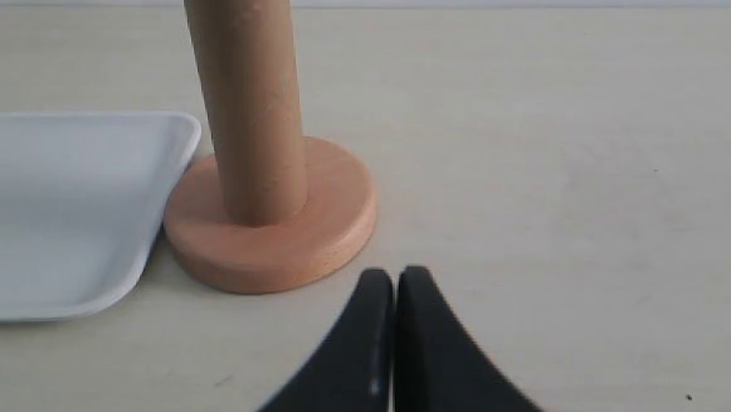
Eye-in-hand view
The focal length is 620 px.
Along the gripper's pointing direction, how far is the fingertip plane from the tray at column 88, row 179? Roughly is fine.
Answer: 11 inches.
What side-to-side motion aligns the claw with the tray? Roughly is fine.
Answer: 8 inches left.
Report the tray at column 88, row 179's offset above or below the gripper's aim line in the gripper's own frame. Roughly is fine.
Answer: 4 inches down.
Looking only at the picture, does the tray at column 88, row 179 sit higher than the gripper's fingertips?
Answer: Yes.
